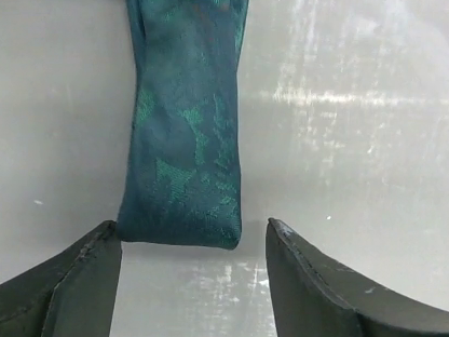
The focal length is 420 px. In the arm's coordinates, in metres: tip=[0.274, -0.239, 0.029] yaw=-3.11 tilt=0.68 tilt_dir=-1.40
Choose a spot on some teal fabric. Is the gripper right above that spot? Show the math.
Teal fabric: pixel (181, 194)
Where the gripper would land: (191, 231)
Offset right in the picture ≈ -0.001 m
Offset up in the picture ≈ 0.018 m
Picture right, in the arm's axes = (cos(yaw), sin(yaw)) = (cos(-3.11), sin(-3.11)) = (-1.000, -0.032)
Picture up, in the arm's axes = (-sin(yaw), cos(yaw)) = (0.032, -1.000)
Move = offset right × picture right + offset up × picture up = -0.001 × (-1.000, -0.032) + 0.018 × (0.032, -1.000) = (0.002, -0.018) m
Target = tip + move = (0.274, -0.239) + (0.002, -0.018) = (0.276, -0.257) m
Length of the move = √(0.002² + (-0.018)²) = 0.018 m
Lined up (within 0.02 m)? 0.018 < 0.02, so yes
